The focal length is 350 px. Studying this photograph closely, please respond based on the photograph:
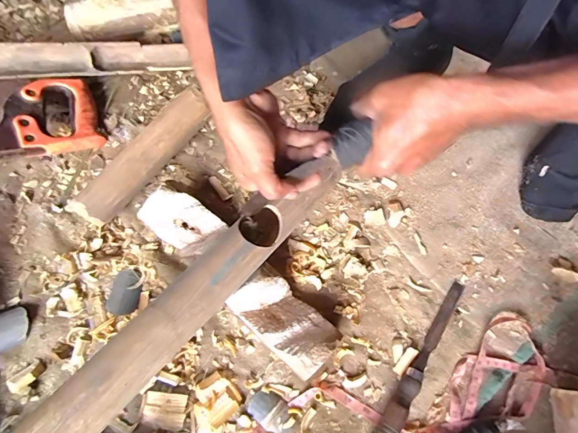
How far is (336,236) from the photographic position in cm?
49.8

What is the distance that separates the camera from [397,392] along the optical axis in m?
0.42

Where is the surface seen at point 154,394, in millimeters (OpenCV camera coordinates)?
(-159, 213, 415)

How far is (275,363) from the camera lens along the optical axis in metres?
0.44

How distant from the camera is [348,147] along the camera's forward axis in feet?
1.18

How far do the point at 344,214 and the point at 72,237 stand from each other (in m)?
0.38

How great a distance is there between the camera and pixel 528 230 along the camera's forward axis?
1.666 feet

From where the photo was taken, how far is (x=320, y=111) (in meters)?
0.57

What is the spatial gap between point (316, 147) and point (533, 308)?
0.37 meters

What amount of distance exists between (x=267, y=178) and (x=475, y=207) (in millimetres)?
342

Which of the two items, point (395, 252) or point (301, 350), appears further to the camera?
point (395, 252)

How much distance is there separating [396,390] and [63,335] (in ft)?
1.39

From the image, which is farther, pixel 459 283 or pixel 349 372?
pixel 459 283

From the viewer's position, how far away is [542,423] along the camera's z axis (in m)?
0.42

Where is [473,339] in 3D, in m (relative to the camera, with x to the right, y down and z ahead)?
(0.238, 0.160, 0.452)

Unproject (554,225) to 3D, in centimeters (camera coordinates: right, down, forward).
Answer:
(38.4, 1.4, 51.1)

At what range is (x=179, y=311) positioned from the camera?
14.27 inches

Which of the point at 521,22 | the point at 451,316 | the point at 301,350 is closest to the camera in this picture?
the point at 521,22

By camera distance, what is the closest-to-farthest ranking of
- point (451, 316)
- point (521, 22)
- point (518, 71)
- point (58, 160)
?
1. point (518, 71)
2. point (521, 22)
3. point (451, 316)
4. point (58, 160)

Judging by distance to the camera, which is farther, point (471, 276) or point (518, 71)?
point (471, 276)

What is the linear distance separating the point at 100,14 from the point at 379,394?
0.67m

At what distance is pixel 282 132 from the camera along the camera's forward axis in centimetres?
39.3

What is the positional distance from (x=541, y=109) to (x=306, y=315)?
31.2cm
